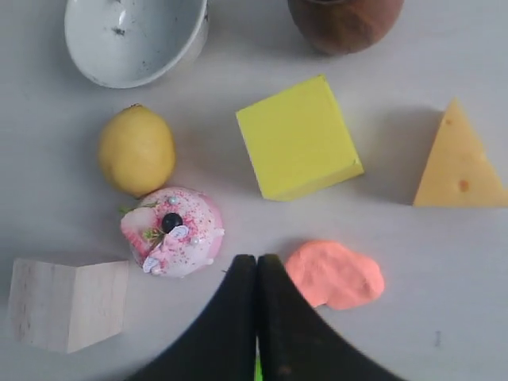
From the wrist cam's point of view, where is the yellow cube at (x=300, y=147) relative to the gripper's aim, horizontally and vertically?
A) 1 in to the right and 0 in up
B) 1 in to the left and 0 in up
A) 1 in to the right and 0 in up
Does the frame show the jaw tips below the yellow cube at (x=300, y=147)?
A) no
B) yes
B) yes
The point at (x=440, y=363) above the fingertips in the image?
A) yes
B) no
B) no
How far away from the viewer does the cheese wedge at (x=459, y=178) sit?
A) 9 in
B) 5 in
A) 9 in
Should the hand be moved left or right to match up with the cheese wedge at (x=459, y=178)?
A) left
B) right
B) right
